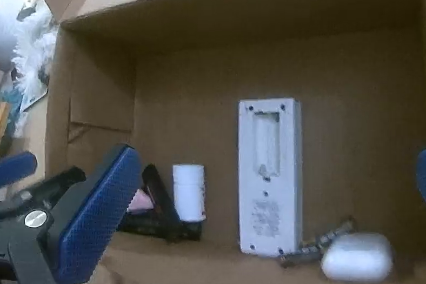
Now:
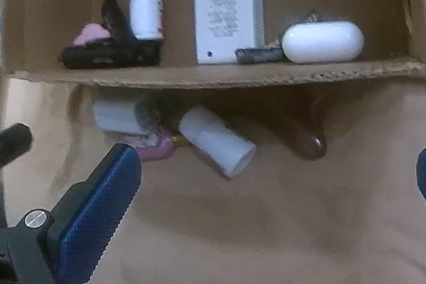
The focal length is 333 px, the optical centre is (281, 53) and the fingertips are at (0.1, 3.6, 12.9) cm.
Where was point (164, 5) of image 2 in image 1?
[207, 189]
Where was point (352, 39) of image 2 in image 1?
[382, 267]
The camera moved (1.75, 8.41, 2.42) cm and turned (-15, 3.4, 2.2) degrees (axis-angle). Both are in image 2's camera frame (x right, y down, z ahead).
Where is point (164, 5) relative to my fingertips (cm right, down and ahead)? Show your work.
Same point in image 1: (207, 189)
Lens distortion: too large to triangulate
Estimated depth ≈ 25.5 cm
Right of the camera ≈ -9.4 cm
Down from the camera ≈ -3.8 cm
Offset = (right, down, depth) - fingertips = (-9.4, -3.8, 25.5) - (0.1, 3.6, 12.9) = (-9.5, -7.4, 12.6) cm
If I closed now, would that point be between the fingertips? no
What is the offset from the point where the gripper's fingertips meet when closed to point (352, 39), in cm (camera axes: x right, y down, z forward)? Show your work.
Same point in image 1: (382, 267)
Lens distortion: too large to triangulate
Estimated depth ≈ 16.5 cm
Right of the camera = (x - centre x) * depth / focal length = (352 - 281) * 16.5 / 333 = 3.5 cm
Down from the camera = (y - centre y) * depth / focal length = (39 - 53) * 16.5 / 333 = -0.7 cm
Offset = (right, down, depth) - fingertips = (3.5, -0.7, 16.5) - (0.1, 3.6, 12.9) = (3.4, -4.3, 3.6) cm
If I closed now, would that point be between the fingertips? no
